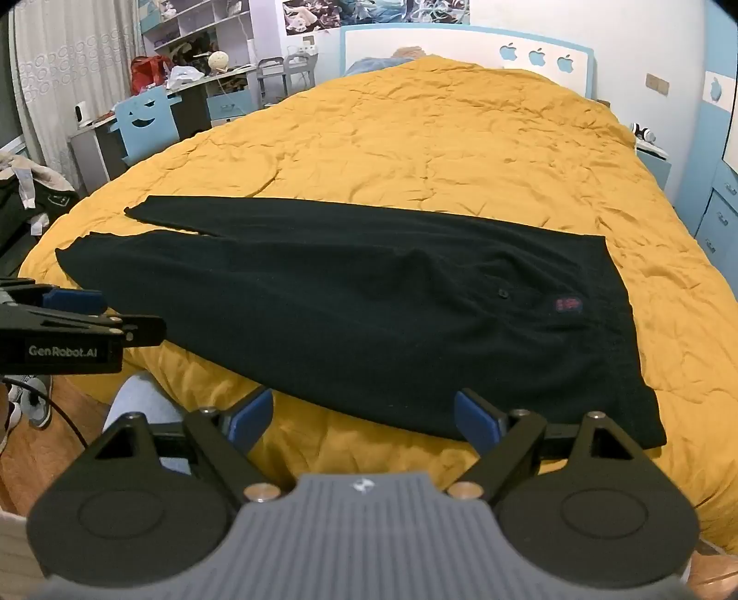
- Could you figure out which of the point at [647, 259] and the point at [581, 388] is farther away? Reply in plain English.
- The point at [647, 259], by depth.
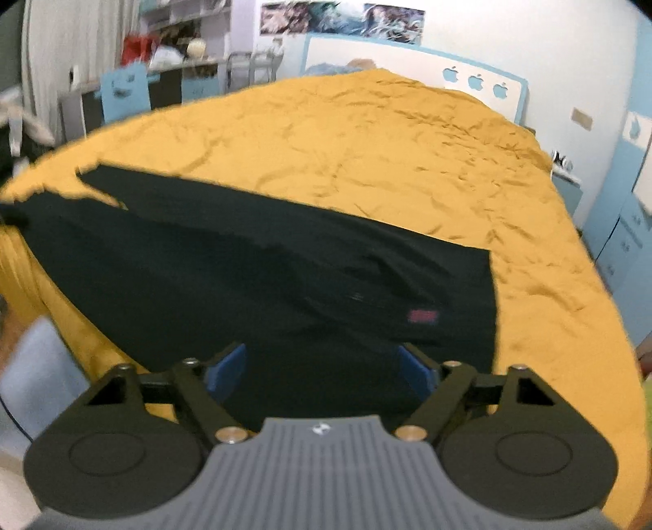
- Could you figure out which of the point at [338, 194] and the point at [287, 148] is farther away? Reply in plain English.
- The point at [287, 148], by depth.
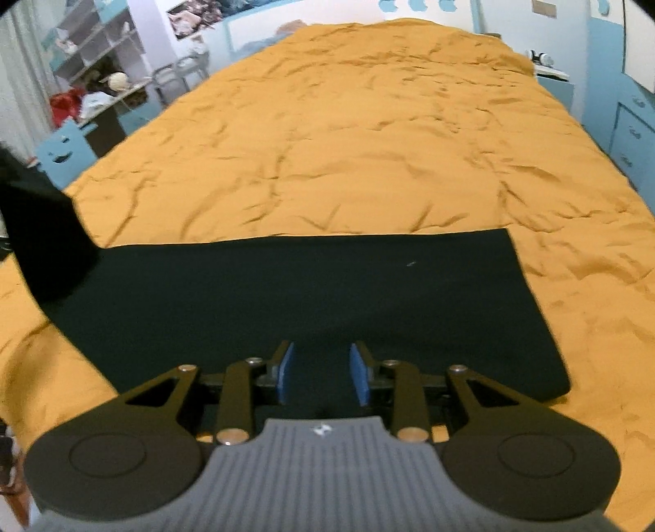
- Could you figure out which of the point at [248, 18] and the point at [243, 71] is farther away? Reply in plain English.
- The point at [248, 18], by depth.
